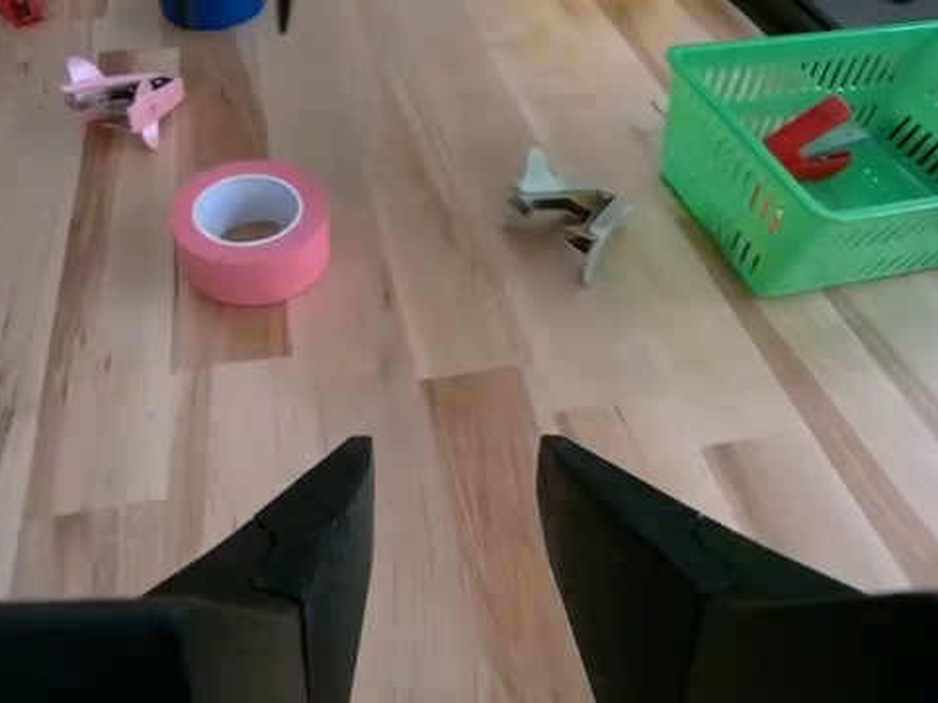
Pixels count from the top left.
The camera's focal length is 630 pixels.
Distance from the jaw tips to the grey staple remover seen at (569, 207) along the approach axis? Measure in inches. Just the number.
7.0
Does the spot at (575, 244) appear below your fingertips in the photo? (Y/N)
N.
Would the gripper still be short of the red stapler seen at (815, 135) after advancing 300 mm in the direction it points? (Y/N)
N.
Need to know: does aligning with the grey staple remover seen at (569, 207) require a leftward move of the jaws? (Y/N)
N.
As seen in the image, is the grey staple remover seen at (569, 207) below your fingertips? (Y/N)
N.
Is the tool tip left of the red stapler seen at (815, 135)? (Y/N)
Y.
